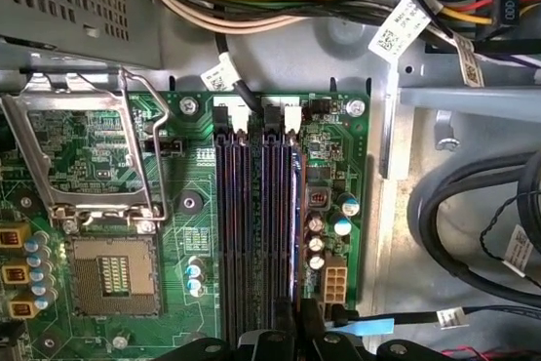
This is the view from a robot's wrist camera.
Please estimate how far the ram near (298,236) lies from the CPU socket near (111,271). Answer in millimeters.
approx 92 mm
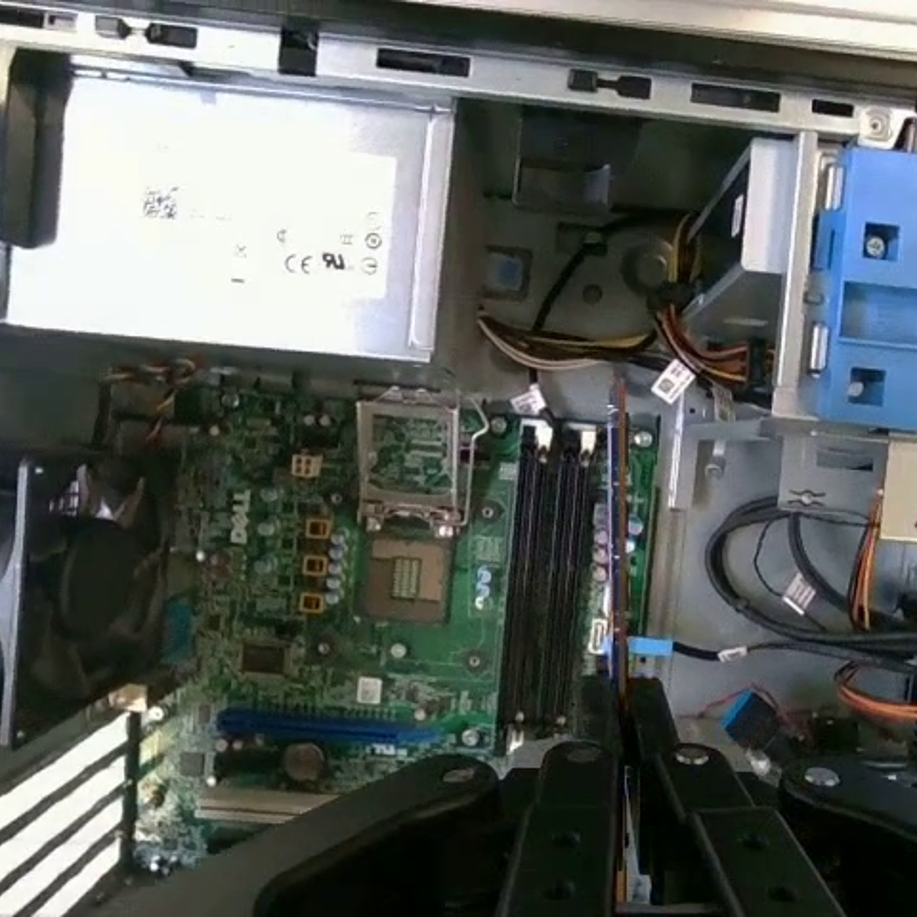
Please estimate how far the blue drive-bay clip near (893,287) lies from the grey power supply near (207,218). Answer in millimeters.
approx 207 mm
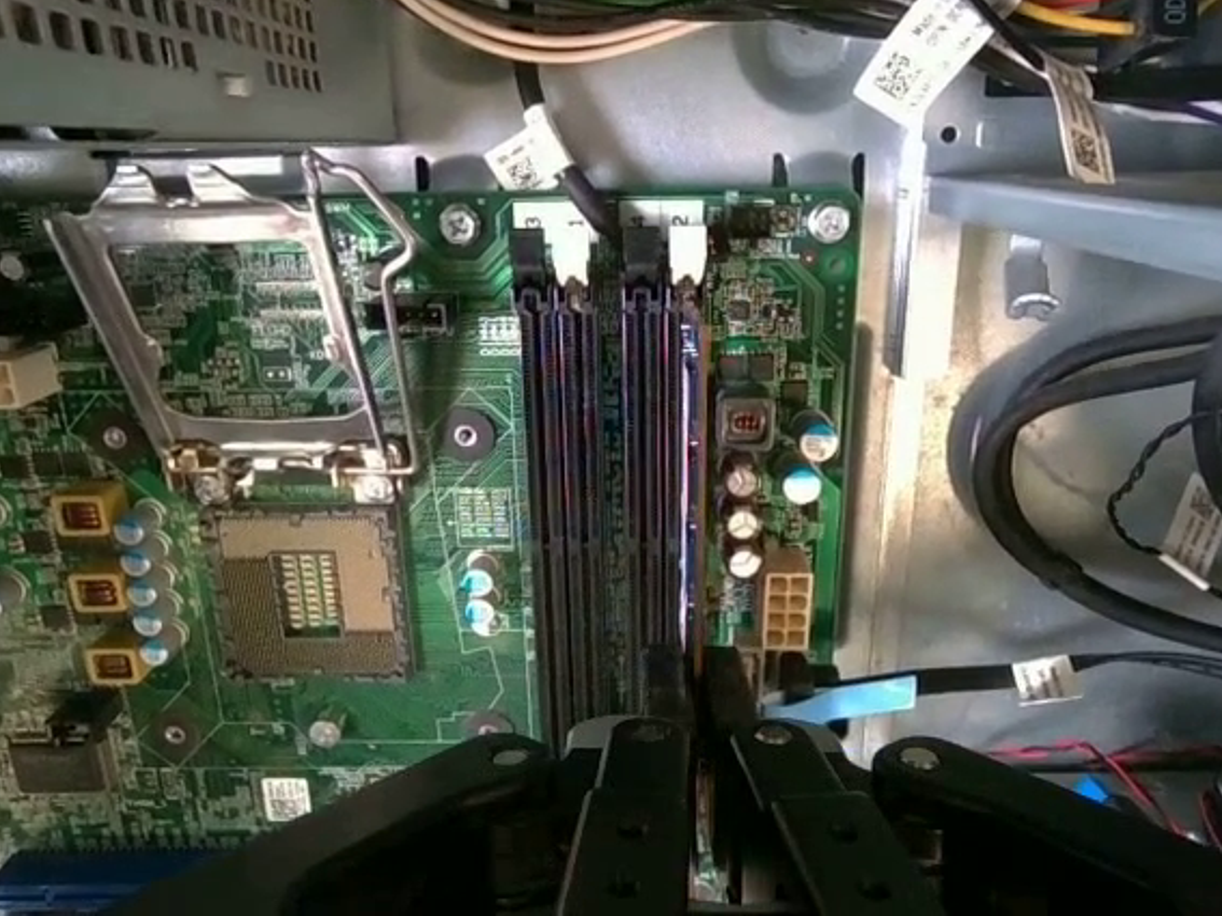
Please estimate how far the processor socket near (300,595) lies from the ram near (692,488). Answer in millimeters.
approx 93 mm
